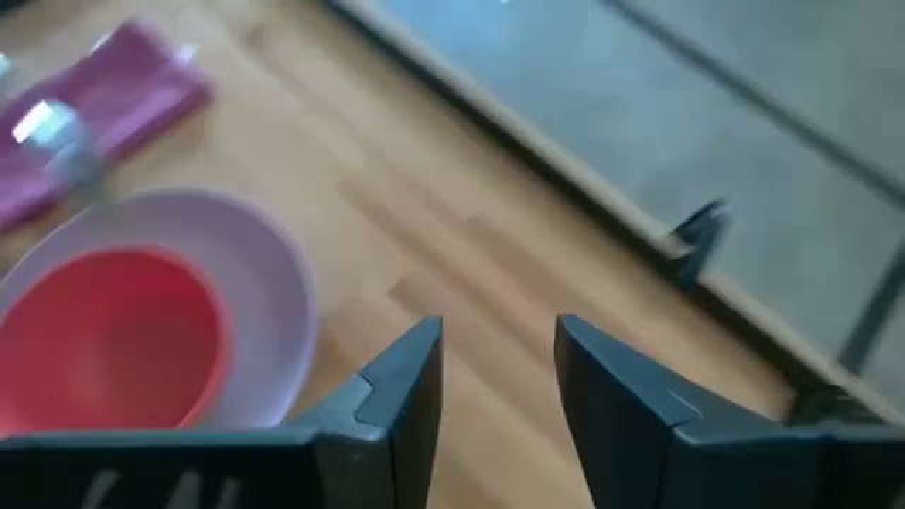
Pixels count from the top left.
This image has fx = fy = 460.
Prompt: If this photo were printed and then turned round through a full circle, which side would the small red plastic bowl at [118, 345] be on, right or left?
[A] left
[B] right
Response: [A]

Prompt: If air were blown at the small red plastic bowl at [118, 345] from the outside inward toward the photo's middle, which way would the small red plastic bowl at [118, 345] be pushed, left or right?
[A] left
[B] right
Response: [B]

